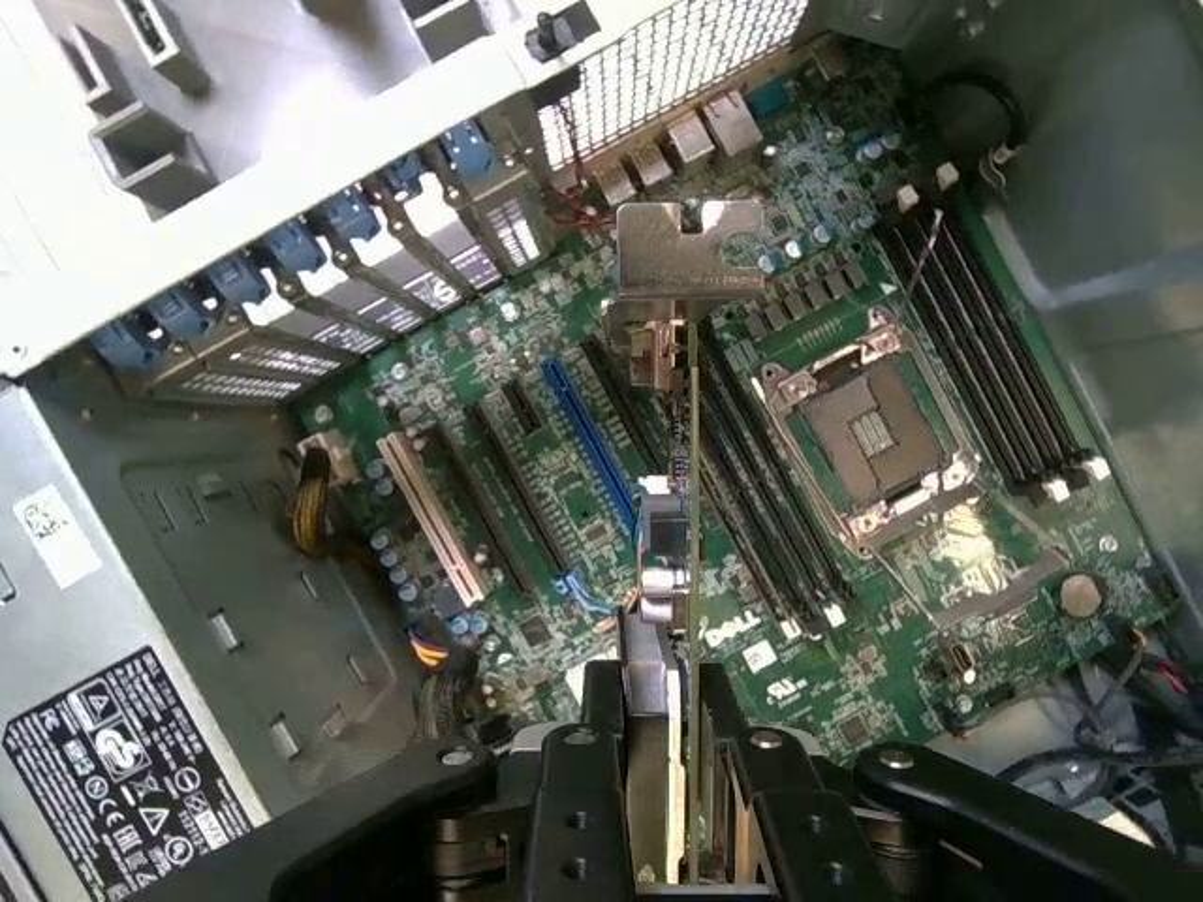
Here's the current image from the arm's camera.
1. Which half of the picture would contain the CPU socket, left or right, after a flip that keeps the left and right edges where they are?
right
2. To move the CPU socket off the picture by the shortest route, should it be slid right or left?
right
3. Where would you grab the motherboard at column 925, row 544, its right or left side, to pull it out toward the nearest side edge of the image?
right
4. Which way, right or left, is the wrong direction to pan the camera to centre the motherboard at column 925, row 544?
left
